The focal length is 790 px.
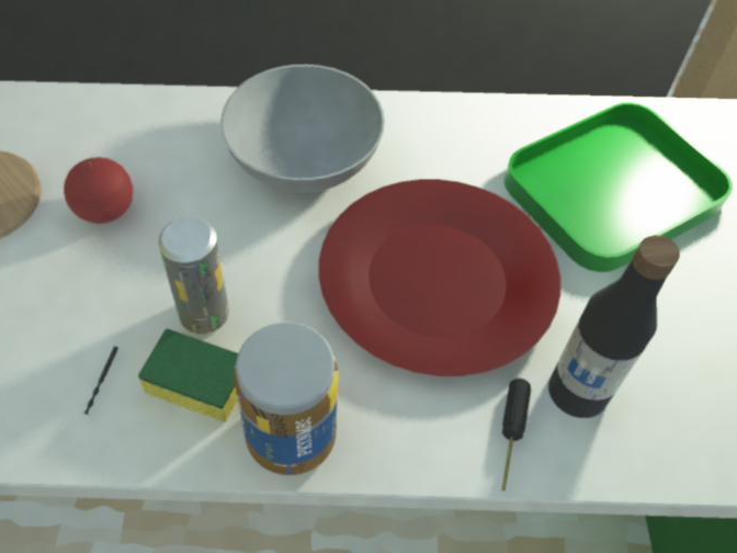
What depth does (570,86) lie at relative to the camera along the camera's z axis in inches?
56.99

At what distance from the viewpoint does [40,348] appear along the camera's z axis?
791 millimetres

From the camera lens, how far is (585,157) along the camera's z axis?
3.204ft

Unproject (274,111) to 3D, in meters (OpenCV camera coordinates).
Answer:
(-0.116, -0.205, 0.972)

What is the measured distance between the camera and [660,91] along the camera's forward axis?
4.789 ft

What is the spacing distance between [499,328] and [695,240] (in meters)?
0.269

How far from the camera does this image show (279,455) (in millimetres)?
686

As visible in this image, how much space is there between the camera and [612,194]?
3.095ft

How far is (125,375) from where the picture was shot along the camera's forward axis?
778 millimetres

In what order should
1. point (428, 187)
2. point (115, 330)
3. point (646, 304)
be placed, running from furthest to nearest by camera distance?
point (428, 187)
point (115, 330)
point (646, 304)

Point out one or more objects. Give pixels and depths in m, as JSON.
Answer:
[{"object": "jar", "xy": [287, 397], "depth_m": 0.619}, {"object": "plate", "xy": [440, 278], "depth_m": 0.861}, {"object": "can", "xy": [194, 273], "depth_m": 0.719}, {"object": "sponge", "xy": [191, 374], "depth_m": 0.743}]

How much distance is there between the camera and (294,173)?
939mm

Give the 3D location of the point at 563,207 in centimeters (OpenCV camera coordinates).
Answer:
(22.6, -8.0, 92.8)

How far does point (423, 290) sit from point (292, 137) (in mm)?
271

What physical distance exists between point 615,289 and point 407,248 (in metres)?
0.283

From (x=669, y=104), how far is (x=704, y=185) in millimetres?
143

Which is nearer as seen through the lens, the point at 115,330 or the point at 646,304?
the point at 646,304

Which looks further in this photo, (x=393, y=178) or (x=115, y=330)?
(x=393, y=178)
